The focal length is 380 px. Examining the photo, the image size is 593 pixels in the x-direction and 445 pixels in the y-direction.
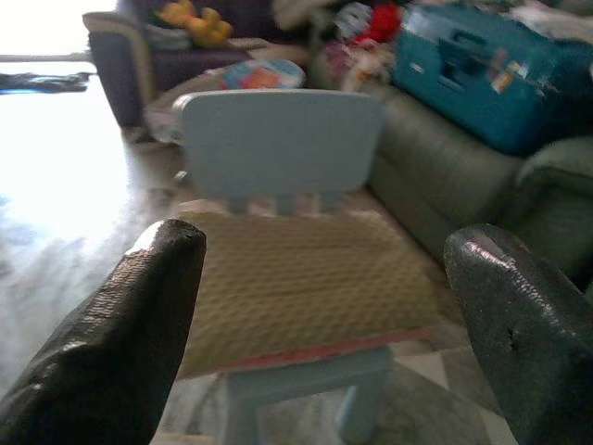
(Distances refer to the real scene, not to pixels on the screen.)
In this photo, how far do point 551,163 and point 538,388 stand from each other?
0.930 meters

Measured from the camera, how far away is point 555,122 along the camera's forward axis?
0.889 m

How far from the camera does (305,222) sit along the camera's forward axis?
0.711 metres

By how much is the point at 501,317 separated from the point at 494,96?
3.443 feet

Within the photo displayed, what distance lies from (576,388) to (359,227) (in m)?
0.674

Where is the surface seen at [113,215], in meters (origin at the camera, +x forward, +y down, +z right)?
(1.291, -0.028, -0.644)

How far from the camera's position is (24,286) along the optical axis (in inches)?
40.55

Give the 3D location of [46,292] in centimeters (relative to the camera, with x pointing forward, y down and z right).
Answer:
(102.2, 18.7, -69.2)

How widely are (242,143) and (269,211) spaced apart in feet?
0.480

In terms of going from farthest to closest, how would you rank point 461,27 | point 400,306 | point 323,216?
1. point 461,27
2. point 323,216
3. point 400,306

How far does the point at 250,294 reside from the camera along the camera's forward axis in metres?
0.582

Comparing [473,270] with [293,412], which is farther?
[293,412]

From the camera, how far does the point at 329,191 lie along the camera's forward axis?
29.43 inches

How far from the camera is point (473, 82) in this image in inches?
39.73

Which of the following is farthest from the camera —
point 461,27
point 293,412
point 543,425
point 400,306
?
point 461,27

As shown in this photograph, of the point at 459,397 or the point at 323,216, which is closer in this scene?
the point at 323,216

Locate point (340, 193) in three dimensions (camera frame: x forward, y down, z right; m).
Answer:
(0.757, -0.060, 0.079)

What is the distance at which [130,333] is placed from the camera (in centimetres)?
6.3

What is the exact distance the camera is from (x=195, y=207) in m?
0.695

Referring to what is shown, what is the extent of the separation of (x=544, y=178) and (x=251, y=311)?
0.715m

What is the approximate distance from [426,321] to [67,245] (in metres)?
1.081

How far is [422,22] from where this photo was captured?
115.6 centimetres
